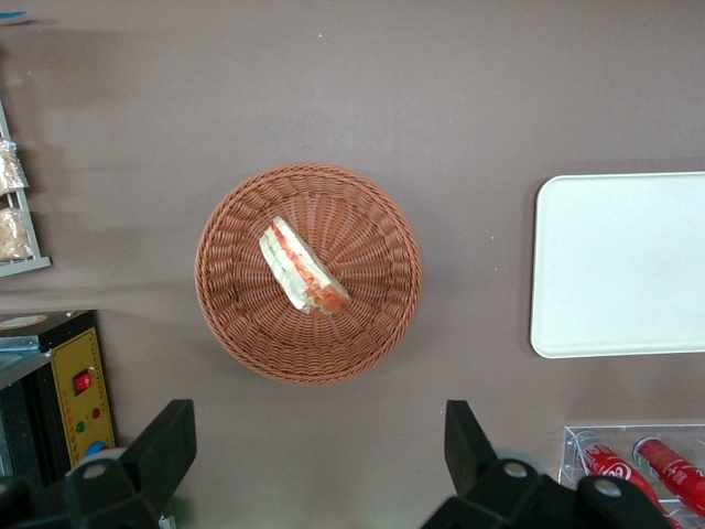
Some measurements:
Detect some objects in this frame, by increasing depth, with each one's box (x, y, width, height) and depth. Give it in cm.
plastic-wrapped bread: [260, 217, 91, 99], 48.5 cm
black and yellow machine: [0, 311, 115, 176], 50.8 cm
plastic-wrapped bread: [0, 208, 33, 53], 55.2 cm
gray metal rack: [0, 101, 51, 176], 55.9 cm
red soda bottle: [633, 438, 72, 79], 58.7 cm
brown wicker basket: [196, 163, 226, 222], 58.8 cm
white rectangular tray: [531, 172, 174, 186], 61.2 cm
clear plastic bin: [558, 424, 147, 105], 66.3 cm

